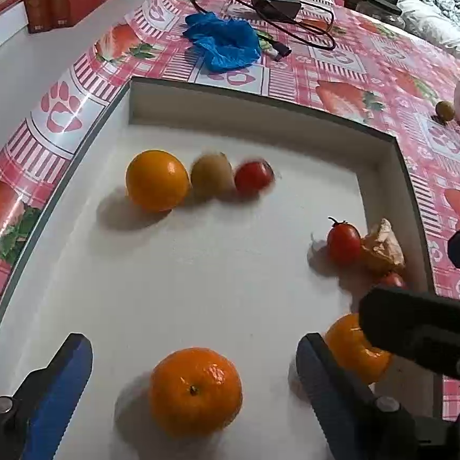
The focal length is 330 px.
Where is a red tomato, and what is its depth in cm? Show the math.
Position in the image: (253, 176)
Endpoints: (235, 191), (269, 164)
Size in the image = √((269 - 235)² + (191 - 164)²) = 43 px
Real size ≈ 2.7 cm
Distance from the camera = focal length · real size / size in the image = 330 · 2.7 / 43 = 20.7 cm
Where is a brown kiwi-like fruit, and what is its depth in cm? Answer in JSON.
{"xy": [212, 174], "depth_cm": 18.5}
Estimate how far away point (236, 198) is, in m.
0.201
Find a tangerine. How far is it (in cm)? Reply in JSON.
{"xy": [195, 393], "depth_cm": 11.2}
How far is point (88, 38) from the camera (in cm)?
145.3
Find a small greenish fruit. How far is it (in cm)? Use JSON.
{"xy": [445, 110], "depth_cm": 27.9}
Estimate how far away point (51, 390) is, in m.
0.078
